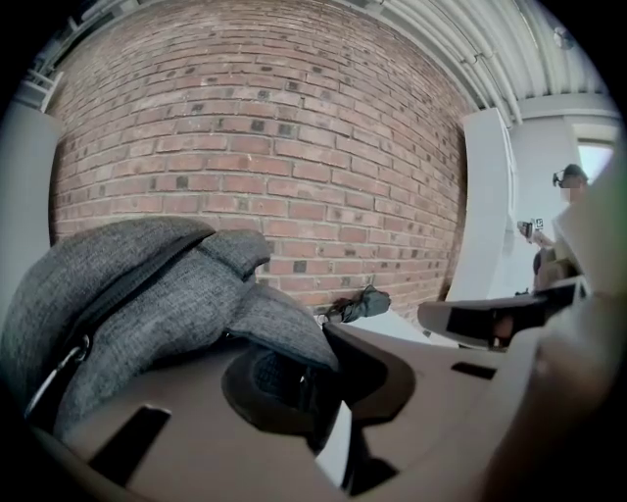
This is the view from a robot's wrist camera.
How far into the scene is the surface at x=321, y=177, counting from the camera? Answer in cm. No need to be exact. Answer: 42cm
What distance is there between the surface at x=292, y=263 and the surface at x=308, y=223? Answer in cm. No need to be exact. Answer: 13cm
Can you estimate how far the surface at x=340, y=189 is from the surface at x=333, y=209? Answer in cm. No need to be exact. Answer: 7cm
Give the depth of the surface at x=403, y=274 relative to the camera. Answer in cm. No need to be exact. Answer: 62cm
